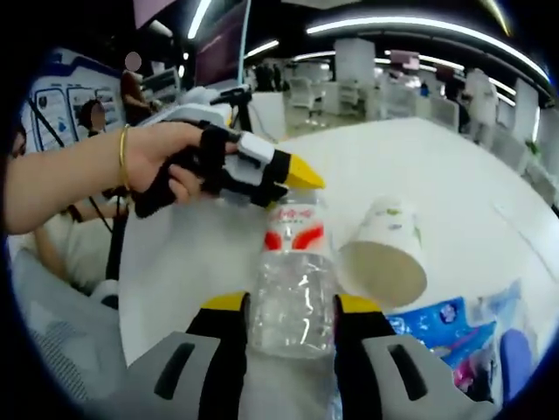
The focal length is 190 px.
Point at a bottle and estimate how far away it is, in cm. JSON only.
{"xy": [292, 310], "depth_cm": 9.5}
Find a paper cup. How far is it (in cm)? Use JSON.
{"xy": [383, 255], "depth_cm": 10.1}
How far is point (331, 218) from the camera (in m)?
0.214
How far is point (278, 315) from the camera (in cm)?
9.4
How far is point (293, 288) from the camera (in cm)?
10.2
